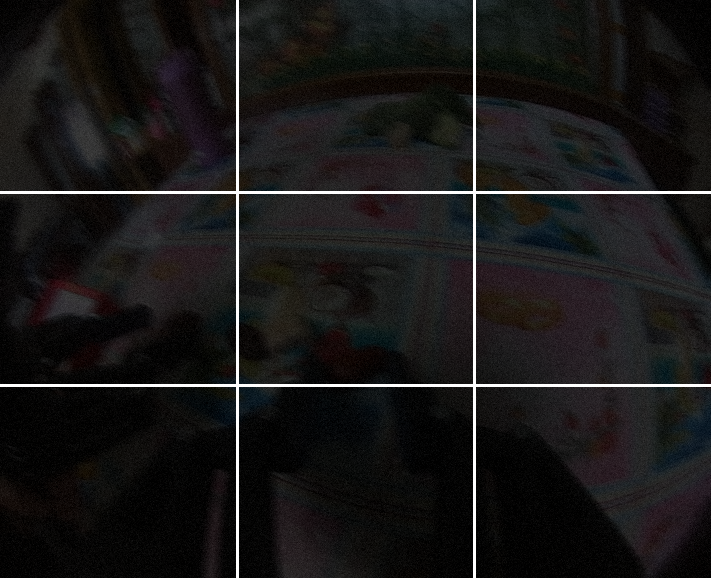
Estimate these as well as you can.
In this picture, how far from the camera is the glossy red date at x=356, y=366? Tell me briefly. 121mm, roughly.
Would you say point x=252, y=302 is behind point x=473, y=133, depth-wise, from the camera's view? No.
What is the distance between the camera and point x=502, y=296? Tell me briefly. 137mm, roughly.
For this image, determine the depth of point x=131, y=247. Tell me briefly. 281mm, roughly.
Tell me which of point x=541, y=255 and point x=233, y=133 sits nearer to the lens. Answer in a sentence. Point x=541, y=255 sits closer.
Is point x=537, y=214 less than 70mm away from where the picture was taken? No.
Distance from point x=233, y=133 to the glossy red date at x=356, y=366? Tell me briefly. Estimated: 555mm.
